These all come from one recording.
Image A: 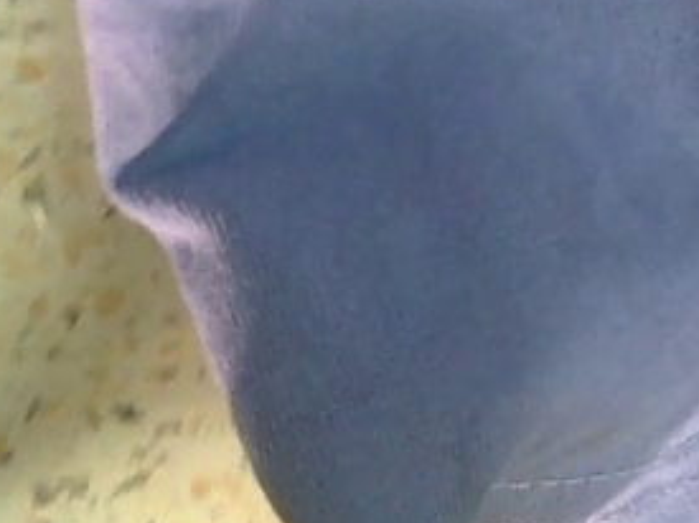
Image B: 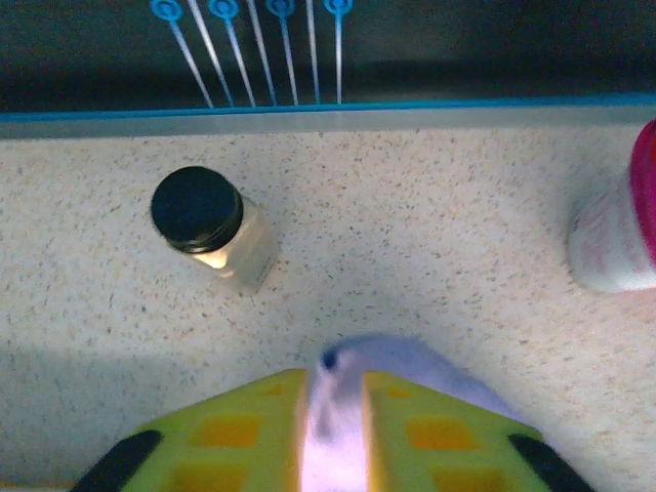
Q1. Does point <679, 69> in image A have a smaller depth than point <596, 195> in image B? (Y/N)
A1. Y

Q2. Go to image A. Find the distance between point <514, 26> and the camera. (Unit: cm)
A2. Around 9.2 cm

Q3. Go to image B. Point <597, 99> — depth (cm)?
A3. Around 32.7 cm

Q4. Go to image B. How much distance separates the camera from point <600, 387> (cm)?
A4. Around 25.6 cm

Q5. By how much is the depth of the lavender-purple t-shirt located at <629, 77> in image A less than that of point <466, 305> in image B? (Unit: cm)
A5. 17.6 cm

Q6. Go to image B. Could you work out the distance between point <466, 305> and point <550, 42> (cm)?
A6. Around 19.6 cm

